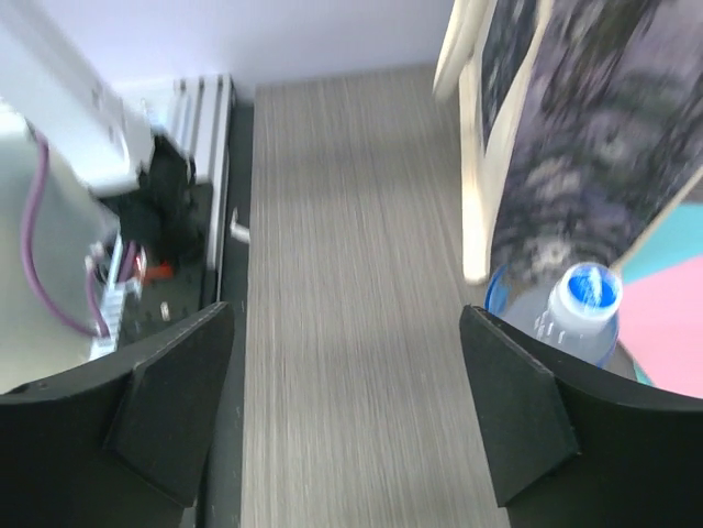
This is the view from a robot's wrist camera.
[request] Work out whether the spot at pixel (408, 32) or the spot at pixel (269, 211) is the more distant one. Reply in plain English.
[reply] The spot at pixel (408, 32) is further.
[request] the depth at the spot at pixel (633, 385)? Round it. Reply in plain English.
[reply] Roughly 8 cm from the viewpoint.
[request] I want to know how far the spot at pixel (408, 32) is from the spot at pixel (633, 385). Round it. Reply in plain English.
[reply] Around 65 cm, point to point.
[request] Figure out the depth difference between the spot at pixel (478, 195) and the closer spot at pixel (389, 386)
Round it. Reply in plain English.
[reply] About 7 cm.
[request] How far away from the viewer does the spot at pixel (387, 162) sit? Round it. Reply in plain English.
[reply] I'd estimate 55 cm.
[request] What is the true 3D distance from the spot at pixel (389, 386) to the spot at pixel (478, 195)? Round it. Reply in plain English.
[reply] 23 cm
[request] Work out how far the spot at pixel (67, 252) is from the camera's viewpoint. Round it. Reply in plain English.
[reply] About 53 cm.
